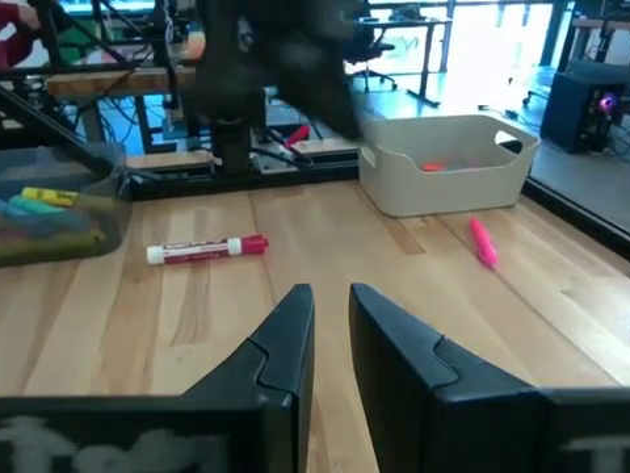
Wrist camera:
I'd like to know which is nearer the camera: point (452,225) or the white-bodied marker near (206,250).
white-bodied marker near (206,250)
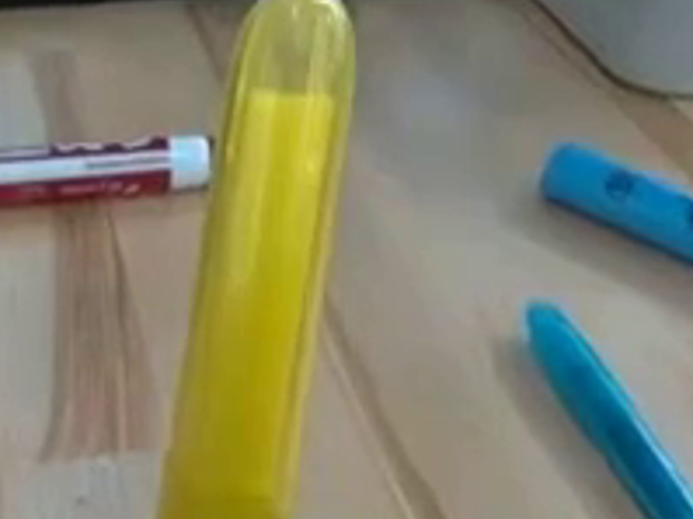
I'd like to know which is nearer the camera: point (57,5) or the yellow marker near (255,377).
yellow marker near (255,377)
